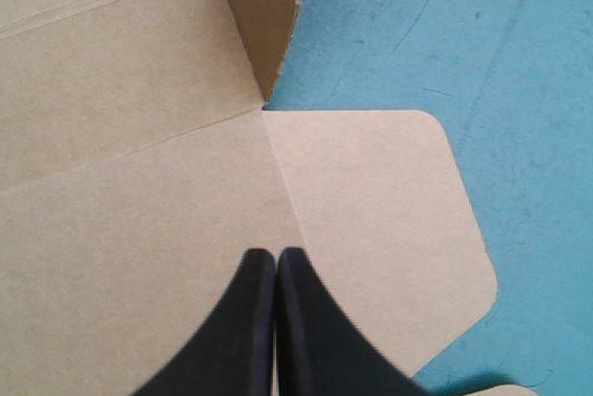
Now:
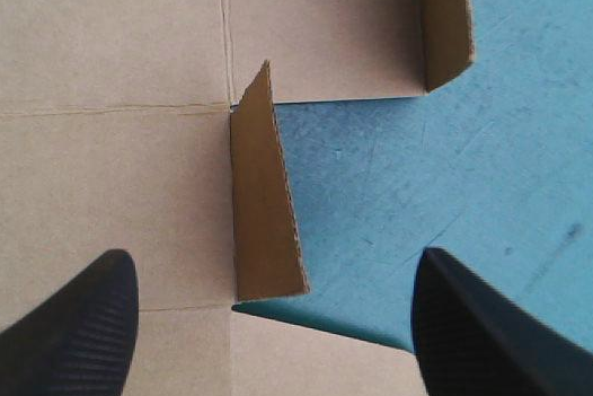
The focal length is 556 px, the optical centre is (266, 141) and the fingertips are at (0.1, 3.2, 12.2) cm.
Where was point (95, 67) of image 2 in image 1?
out of view
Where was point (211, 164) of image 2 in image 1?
[214, 12]
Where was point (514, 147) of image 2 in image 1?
out of view
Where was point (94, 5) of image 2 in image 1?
out of view
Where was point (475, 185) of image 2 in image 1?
out of view
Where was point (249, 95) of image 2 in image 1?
out of view
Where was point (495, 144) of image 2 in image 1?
out of view
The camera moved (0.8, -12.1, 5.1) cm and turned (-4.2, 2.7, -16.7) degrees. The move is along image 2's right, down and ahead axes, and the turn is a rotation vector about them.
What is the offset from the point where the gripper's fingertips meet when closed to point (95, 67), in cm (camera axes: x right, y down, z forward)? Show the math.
Same point in image 1: out of view, so can't triangulate
Estimated depth: about 27.9 cm
Right of the camera = (x - centre x) * depth / focal length = (95 - 266) * 27.9 / 556 = -8.6 cm
Down from the camera = (y - centre y) * depth / focal length = (67 - 141) * 27.9 / 556 = -3.7 cm
Offset = (right, down, depth) - fingertips = (-8.6, -3.7, 27.9) - (0.1, 3.2, 12.2) = (-8.7, -6.9, 15.7) cm
Between the fingers? no
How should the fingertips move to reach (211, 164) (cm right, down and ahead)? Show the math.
Same point in image 1: (214, 12)
Lens distortion: small
With the camera's turn undone = (214, 12) rotated by (4.2, -2.7, 16.7) degrees = (233, -45)
Disparity in y = -45 - 164 = -209 px
Pixels from centre = -45 - 141 = -186 px
Depth = (focal length * move down - pixels from centre * move ahead) / disparity = (556 * (-12.1) - (-186) * 5.1) / (-209) = (-6727.6 - (-948.6)) / (-209) = -5779 / (-209) = 27.7 cm
Right of the camera = (x - centre x) * depth / focal length = (211 - 266) * 27.7 / 556 = -2.7 cm
Down from the camera = (y - centre y) * depth / focal length = (164 - 141) * 27.7 / 556 = 1.1 cm
Offset = (right, down, depth) - fingertips = (-2.7, 1.1, 27.7) - (0.1, 3.2, 12.2) = (-2.8, -2.1, 15.5) cm
Between the fingers? no
